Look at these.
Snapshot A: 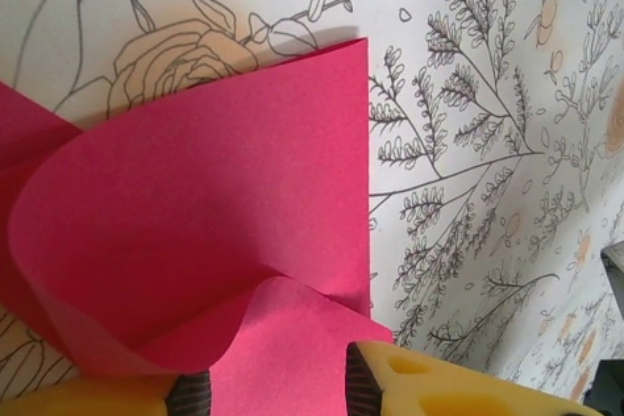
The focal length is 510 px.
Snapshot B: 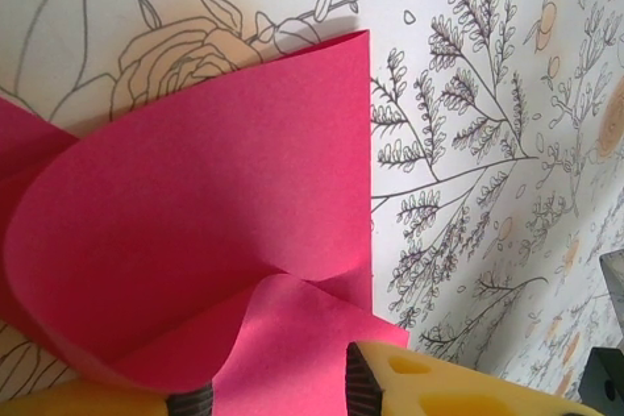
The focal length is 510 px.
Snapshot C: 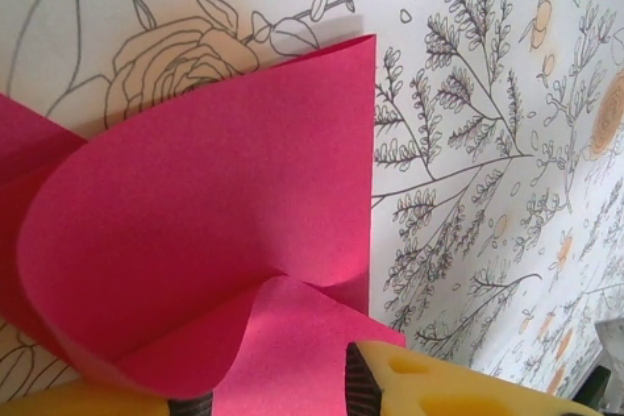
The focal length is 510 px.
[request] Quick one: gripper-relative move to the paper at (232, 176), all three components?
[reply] 7 mm to the left, 36 mm up and 5 mm forward
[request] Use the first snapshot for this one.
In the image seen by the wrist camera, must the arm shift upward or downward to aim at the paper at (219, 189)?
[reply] up
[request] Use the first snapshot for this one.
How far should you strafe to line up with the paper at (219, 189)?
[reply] 9 mm to the left
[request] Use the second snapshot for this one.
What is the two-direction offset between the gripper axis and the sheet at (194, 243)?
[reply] 13 mm to the left and 27 mm up
